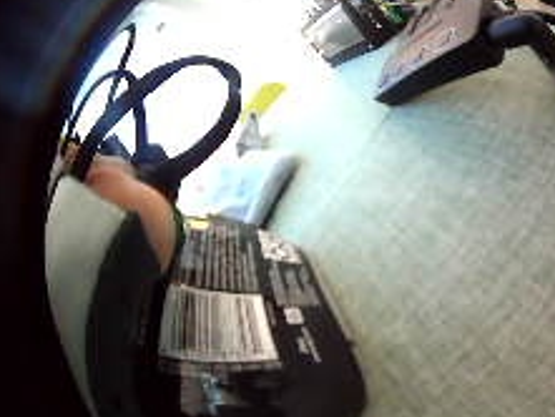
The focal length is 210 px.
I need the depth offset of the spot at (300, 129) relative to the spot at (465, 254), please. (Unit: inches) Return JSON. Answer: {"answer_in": 8}
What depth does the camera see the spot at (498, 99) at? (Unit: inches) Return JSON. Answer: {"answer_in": 2}
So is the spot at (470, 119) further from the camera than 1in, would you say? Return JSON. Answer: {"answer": true}
